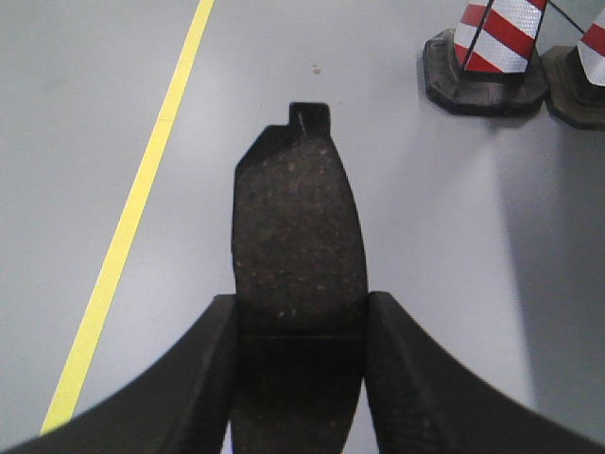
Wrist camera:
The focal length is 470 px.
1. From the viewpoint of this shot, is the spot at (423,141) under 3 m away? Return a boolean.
true
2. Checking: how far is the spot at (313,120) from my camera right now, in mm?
126 mm
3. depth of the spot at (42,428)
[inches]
38.0 in
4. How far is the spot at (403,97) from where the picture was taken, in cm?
156.2 cm
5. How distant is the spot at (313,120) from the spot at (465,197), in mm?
1292 mm
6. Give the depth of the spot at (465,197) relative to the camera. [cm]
133.2 cm
